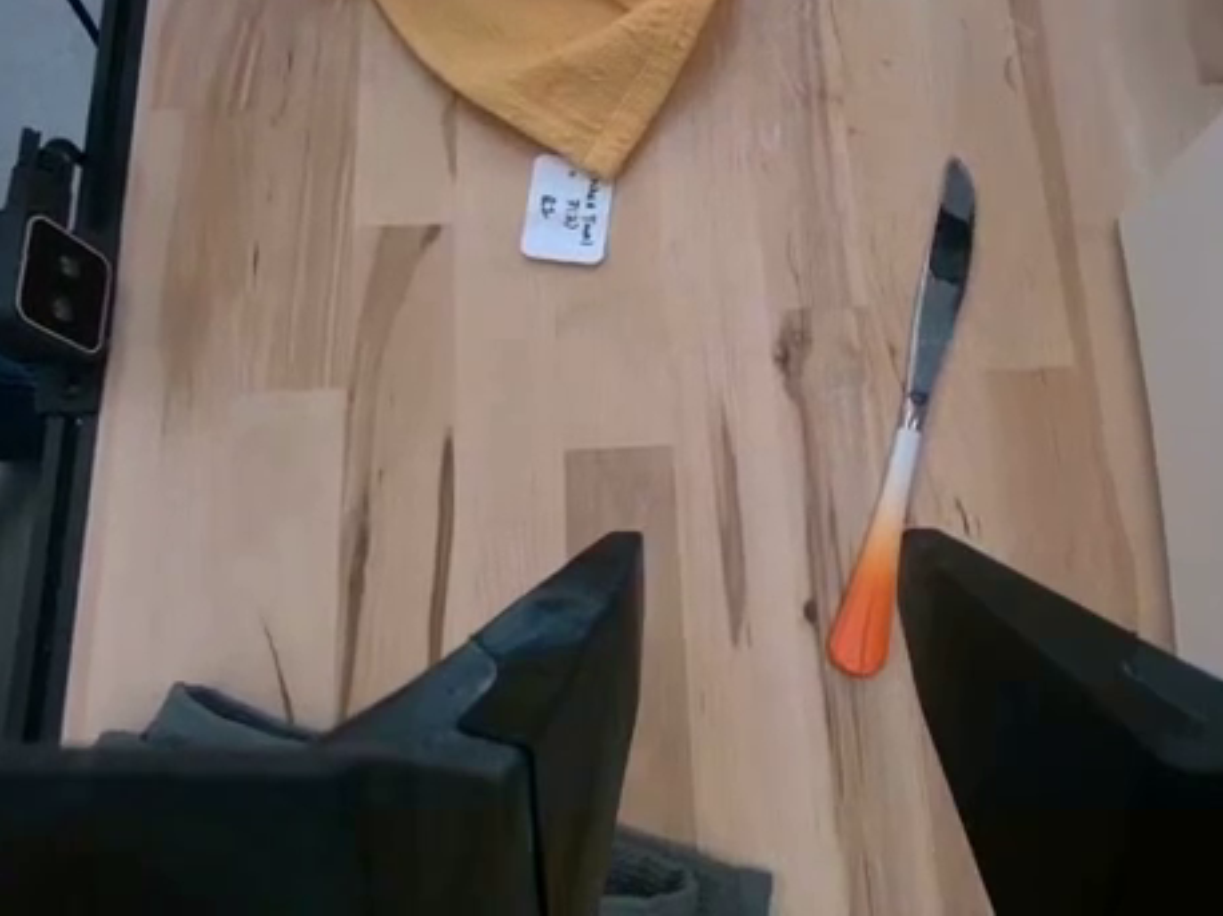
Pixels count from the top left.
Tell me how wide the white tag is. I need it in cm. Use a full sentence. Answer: The white tag measures 3.5 cm across.
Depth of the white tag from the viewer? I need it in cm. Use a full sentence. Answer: In this image, the depth of the white tag is roughly 37.4 cm.
